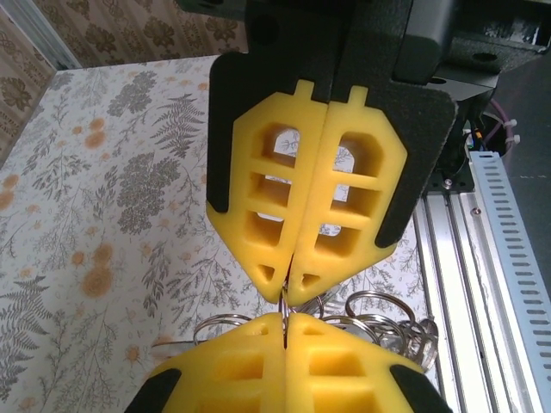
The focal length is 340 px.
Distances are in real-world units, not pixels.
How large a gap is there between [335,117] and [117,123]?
25.61 inches

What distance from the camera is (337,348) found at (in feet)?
0.234

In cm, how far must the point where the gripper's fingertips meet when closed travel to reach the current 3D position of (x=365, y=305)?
33.2

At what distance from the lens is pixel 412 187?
0.079m

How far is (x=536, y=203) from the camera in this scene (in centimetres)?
43.0

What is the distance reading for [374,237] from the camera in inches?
3.40

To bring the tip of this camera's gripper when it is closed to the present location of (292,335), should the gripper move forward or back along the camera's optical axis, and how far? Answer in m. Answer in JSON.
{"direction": "back", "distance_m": 0.017}

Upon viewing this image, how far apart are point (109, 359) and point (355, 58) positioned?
0.462 meters

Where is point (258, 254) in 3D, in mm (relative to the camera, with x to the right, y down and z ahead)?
(-5, 13, 93)

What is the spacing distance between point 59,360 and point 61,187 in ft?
0.945

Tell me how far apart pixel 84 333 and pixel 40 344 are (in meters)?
0.061

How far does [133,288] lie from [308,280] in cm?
41.9

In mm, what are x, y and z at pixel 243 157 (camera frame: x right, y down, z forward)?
(-8, -12, 81)

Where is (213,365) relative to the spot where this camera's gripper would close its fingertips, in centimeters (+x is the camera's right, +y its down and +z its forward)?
(-1.5, -0.2, -2.5)

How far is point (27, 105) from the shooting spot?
0.710 metres

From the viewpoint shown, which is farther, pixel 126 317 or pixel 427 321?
pixel 126 317

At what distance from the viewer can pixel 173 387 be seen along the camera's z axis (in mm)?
59

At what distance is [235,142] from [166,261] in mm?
423

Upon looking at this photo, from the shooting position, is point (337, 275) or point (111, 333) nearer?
point (337, 275)

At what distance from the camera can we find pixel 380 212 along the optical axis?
83 millimetres

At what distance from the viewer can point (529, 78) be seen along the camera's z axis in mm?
536

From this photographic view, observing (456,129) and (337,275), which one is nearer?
(337,275)

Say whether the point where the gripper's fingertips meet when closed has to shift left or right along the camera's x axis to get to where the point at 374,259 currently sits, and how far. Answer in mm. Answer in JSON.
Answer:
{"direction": "right", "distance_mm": 24}

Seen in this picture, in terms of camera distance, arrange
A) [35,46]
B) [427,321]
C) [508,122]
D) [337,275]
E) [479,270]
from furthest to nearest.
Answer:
1. [35,46]
2. [508,122]
3. [479,270]
4. [427,321]
5. [337,275]

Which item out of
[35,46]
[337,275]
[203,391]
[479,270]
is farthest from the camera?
[35,46]

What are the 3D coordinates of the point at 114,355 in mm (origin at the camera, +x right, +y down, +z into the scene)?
(-203, 184, 410)

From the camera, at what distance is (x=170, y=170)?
0.548 metres
